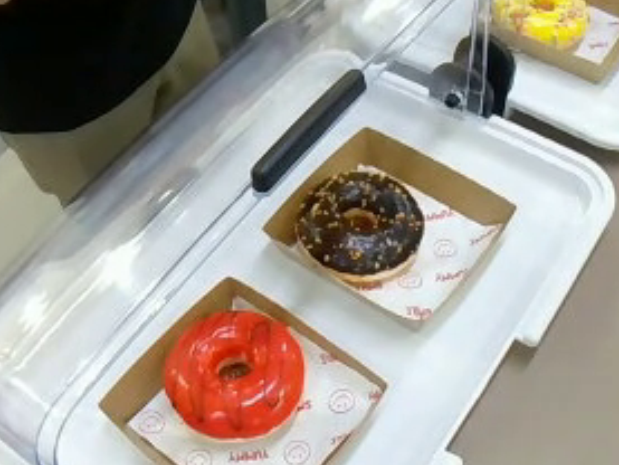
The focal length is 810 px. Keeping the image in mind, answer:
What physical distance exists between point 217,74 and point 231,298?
0.522 feet

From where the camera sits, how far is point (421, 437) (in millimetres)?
508

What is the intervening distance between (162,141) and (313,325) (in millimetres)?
189

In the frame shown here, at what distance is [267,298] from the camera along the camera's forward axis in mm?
549

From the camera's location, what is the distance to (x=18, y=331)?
0.382 meters

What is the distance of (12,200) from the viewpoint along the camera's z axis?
72.98 inches

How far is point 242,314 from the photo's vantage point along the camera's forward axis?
0.540 metres

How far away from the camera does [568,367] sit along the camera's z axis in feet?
1.780

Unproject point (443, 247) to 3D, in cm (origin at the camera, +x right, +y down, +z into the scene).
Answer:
(9.9, 1.0, 59.8)

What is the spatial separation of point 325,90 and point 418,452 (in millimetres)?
235

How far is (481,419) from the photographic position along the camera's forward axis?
20.60 inches

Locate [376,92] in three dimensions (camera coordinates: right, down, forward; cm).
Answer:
(5.6, -12.0, 68.5)

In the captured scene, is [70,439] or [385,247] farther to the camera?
[385,247]

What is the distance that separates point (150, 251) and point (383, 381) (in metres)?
0.202

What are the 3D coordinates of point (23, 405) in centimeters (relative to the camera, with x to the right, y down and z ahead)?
(-13.6, 7.8, 36.0)

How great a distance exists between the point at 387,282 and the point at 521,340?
10.5cm

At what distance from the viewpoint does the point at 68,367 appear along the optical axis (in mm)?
367

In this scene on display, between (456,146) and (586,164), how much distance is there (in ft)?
0.348

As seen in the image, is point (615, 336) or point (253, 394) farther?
point (615, 336)

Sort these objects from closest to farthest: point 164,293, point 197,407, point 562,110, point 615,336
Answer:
point 164,293
point 197,407
point 615,336
point 562,110

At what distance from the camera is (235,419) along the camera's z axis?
49.3 centimetres

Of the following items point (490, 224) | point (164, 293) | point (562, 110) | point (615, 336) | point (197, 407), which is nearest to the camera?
point (164, 293)

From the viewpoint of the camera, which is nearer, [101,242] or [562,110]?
[101,242]
